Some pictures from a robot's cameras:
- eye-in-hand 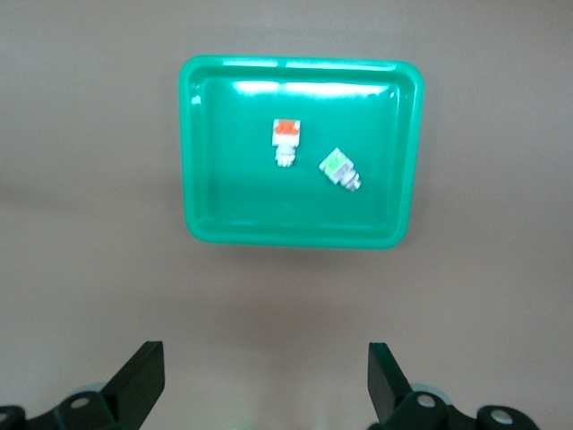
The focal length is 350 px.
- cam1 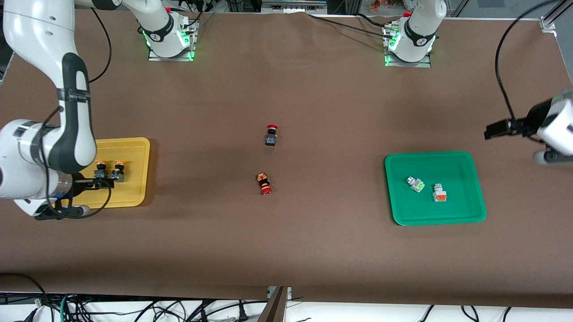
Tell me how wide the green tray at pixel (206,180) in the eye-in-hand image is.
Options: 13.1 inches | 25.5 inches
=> 13.1 inches
